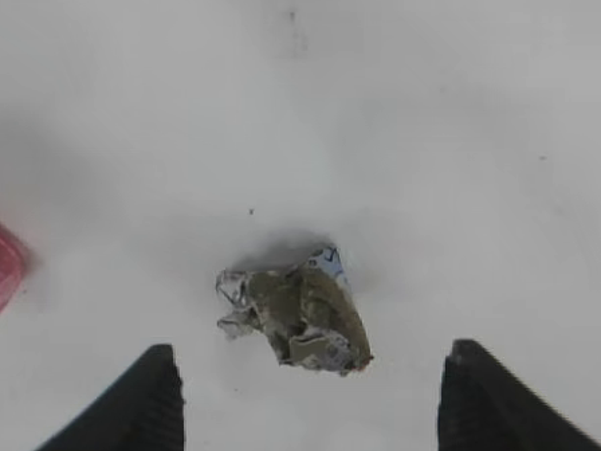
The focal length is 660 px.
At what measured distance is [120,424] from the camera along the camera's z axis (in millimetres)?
89

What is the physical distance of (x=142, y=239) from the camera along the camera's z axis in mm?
196

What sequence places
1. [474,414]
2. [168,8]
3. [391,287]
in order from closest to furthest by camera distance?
[474,414] < [168,8] < [391,287]

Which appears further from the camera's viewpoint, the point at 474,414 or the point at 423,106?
the point at 423,106

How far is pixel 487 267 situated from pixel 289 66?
0.09 m

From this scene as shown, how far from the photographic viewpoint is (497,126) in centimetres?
18.3

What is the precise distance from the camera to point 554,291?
0.666 ft

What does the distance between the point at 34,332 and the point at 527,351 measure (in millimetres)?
156

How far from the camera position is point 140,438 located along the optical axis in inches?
3.62

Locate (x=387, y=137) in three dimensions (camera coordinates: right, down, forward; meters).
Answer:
(0.024, -0.025, 0.184)

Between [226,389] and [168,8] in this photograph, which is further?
[226,389]

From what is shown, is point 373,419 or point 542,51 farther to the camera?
point 373,419

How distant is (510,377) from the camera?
0.330ft

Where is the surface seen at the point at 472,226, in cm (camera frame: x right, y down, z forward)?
(5.1, 0.0, 19.4)

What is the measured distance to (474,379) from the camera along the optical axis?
0.10 meters

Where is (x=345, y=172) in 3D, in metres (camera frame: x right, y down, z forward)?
(0.013, -0.015, 0.188)

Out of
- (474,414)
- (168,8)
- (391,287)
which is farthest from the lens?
(391,287)

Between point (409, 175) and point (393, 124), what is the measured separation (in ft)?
0.05

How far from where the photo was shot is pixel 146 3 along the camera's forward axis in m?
0.17

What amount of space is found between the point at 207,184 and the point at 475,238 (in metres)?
0.08

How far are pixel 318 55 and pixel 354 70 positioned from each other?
1.1 cm

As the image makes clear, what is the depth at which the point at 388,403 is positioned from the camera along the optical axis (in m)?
0.22

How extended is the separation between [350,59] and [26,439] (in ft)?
0.54
